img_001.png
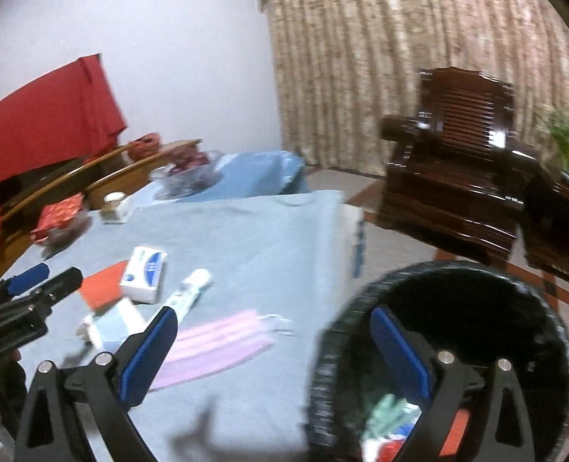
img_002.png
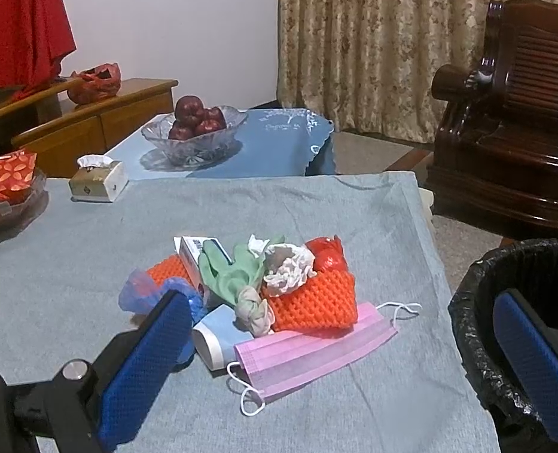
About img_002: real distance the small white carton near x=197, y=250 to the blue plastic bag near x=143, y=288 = 13.2 centimeters
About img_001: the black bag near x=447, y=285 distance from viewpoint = 26.7 centimeters
